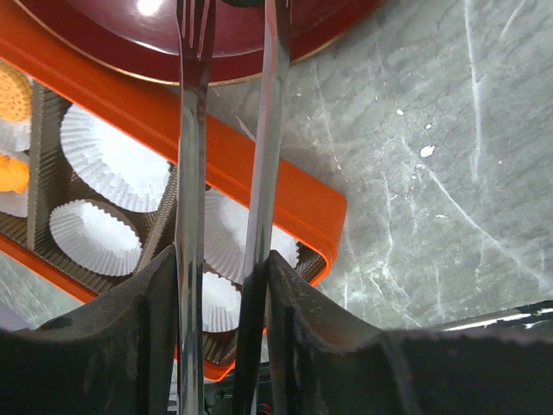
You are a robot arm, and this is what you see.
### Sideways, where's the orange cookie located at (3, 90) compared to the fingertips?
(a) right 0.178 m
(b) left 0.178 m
b

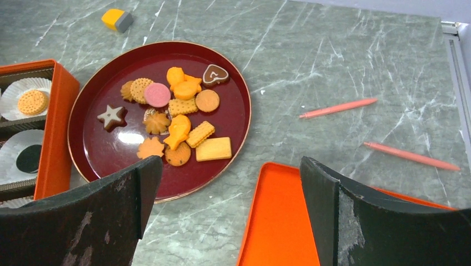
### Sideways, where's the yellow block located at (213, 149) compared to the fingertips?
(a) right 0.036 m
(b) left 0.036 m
b

